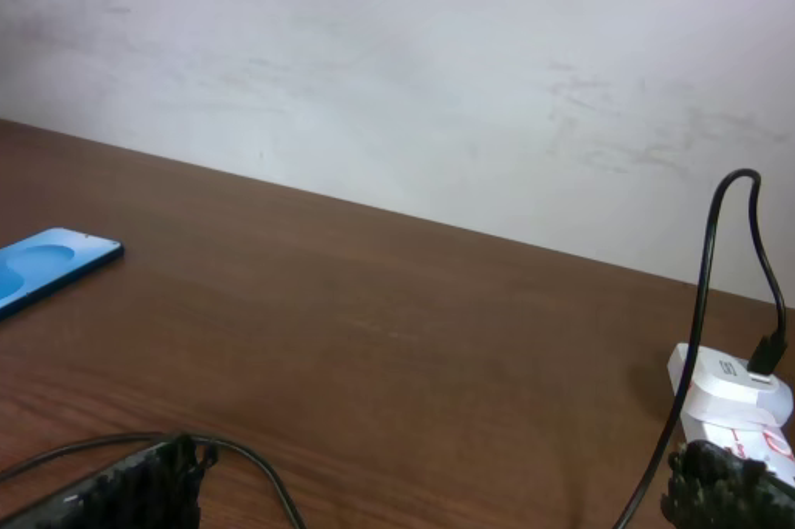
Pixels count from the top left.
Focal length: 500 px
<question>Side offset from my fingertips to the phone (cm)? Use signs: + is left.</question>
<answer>33.3</answer>
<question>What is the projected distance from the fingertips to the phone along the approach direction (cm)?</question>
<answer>28.0</answer>
